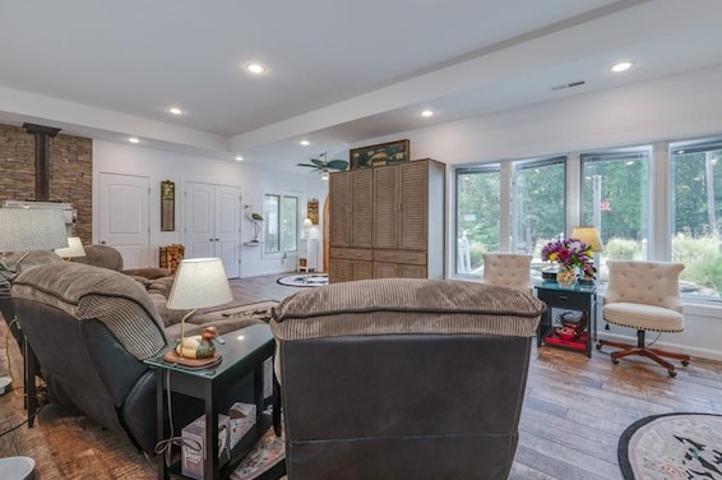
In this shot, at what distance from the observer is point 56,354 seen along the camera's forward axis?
1753 millimetres

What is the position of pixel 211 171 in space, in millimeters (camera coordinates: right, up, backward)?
(-3152, 1450, -7184)

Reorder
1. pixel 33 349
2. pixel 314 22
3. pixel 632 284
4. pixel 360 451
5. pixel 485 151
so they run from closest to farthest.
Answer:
1. pixel 360 451
2. pixel 33 349
3. pixel 314 22
4. pixel 632 284
5. pixel 485 151

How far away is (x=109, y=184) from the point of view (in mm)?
5885

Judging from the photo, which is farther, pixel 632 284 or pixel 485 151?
pixel 485 151

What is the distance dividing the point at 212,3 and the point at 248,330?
2471 millimetres

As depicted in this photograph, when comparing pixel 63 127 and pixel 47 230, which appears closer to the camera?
pixel 47 230

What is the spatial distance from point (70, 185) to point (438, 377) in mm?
6606

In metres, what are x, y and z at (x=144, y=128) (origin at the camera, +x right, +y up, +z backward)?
(-3.48, 1.81, -5.50)

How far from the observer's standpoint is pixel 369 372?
1.25 m

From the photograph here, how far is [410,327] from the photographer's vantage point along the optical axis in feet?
4.00

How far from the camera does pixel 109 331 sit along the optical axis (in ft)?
5.04

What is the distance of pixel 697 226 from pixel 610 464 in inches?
113

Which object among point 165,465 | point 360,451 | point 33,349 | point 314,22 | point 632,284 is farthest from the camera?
point 632,284

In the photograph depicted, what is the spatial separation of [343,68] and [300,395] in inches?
133

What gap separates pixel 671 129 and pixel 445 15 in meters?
2.51

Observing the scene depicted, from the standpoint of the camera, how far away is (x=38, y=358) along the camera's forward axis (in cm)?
204

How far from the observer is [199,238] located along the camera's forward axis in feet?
23.2

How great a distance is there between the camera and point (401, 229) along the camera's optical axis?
177 inches

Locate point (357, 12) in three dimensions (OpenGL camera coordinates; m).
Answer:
(-0.02, 1.83, -2.66)

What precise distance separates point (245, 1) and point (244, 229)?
5.77 m

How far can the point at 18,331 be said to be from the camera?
8.46ft
